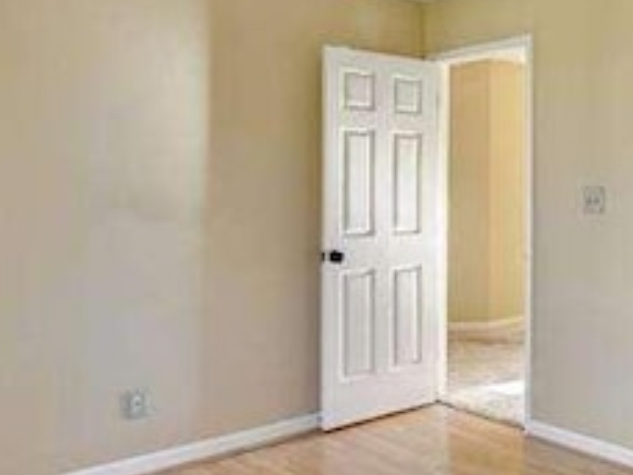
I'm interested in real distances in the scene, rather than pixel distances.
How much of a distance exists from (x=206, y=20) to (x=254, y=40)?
0.85 ft

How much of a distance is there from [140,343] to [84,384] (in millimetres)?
280

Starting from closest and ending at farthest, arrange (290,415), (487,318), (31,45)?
1. (31,45)
2. (290,415)
3. (487,318)

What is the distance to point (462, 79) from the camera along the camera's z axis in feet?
23.6

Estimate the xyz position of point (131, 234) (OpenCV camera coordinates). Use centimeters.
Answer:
(-79, -3, 409)

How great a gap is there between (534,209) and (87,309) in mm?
2166

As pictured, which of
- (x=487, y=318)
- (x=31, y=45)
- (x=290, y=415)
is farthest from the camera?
(x=487, y=318)

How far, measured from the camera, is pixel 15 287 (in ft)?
12.6

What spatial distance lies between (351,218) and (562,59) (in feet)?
4.70

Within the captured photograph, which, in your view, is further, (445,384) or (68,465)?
(445,384)

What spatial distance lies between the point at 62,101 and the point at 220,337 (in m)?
1.33

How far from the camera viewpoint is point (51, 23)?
151 inches

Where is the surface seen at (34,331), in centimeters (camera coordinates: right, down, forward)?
(-112, 38, 390)

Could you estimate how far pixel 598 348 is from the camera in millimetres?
3849

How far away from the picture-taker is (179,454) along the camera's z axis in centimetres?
424

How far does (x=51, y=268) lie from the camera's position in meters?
3.92

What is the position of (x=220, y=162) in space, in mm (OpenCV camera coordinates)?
(-433, -383, 4298)

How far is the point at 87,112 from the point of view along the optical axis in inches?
155

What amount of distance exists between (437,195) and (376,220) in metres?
0.47

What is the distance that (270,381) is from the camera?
4.49 meters

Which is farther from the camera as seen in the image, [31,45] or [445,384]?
[445,384]

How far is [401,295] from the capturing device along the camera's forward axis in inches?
188
